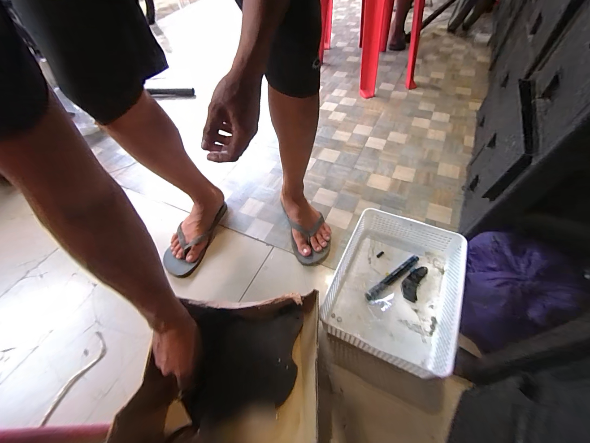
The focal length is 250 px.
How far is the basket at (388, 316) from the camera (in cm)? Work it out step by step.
Edges: (422, 222), (380, 359)
True size: about 33.1 cm
Size in pixels = sqrt((422 - 380)^2 + (359 - 222)^2) = 143 px
Distance from the camera = focal length * true size / size in pixels = 250 * 33.1 / 143 = 57.9 cm
